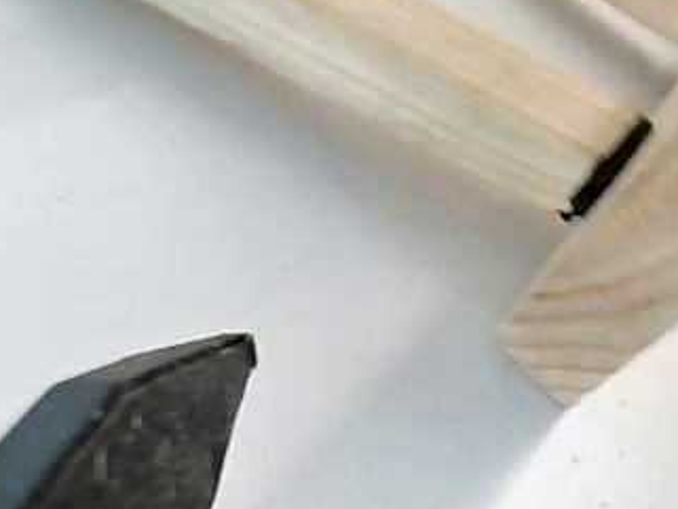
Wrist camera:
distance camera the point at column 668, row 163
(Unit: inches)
The depth is 4.4 in.
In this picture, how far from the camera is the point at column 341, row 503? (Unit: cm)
About 12.2 cm from the camera.
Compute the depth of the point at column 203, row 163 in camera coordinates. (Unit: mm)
I'd estimate 162 mm.
